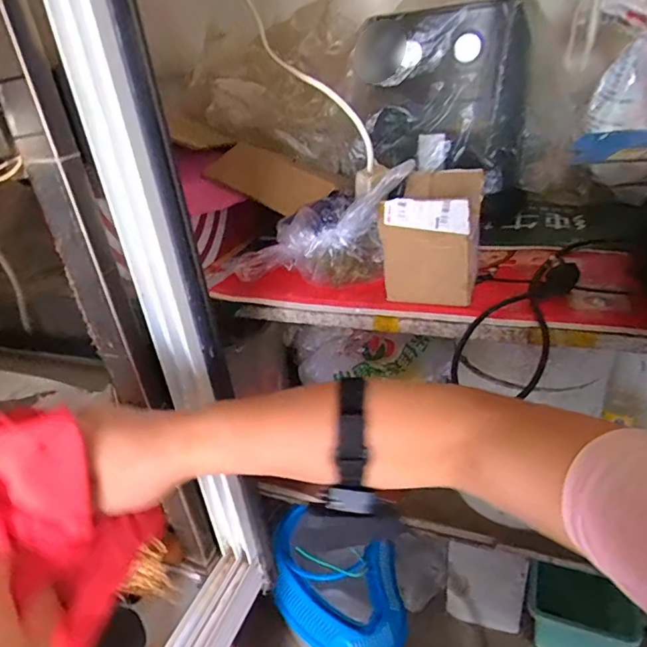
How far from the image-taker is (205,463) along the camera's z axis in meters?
0.339

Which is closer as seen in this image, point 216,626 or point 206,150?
point 216,626

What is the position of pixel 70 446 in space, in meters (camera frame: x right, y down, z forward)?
(-0.155, 0.075, 0.302)

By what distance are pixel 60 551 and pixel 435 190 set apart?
1.732 ft

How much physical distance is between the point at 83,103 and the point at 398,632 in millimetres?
822

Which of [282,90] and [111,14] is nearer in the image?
[111,14]

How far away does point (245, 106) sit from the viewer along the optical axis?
0.765m

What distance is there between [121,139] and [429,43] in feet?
1.575

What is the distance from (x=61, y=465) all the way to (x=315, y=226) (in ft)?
1.292

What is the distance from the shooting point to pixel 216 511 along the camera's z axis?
1.837 ft

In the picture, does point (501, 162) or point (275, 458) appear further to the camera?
point (501, 162)

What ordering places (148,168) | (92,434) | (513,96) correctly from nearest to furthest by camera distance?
1. (92,434)
2. (148,168)
3. (513,96)

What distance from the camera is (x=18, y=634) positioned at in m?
0.262

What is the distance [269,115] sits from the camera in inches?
31.28

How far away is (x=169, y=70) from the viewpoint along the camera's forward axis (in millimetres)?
1239

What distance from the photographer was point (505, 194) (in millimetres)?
678

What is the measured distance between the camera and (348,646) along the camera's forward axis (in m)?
0.766

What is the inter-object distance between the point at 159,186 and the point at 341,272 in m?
0.280

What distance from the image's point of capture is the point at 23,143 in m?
0.378

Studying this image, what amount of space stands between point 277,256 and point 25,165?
310 millimetres

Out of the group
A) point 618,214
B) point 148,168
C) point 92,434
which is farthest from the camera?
point 618,214

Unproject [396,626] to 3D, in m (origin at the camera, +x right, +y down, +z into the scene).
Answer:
(0.115, 0.477, 0.776)

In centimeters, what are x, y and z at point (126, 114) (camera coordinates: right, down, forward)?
(-14.3, -15.2, 35.8)
